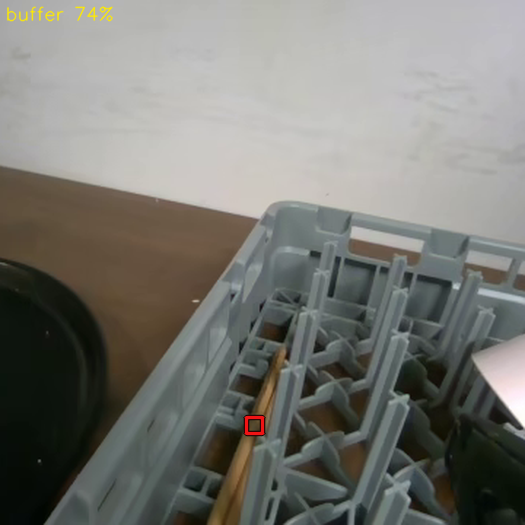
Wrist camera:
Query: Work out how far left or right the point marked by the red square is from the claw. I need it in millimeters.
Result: 25 mm to the right.
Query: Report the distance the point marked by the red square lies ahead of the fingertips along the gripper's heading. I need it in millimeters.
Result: 154 mm.
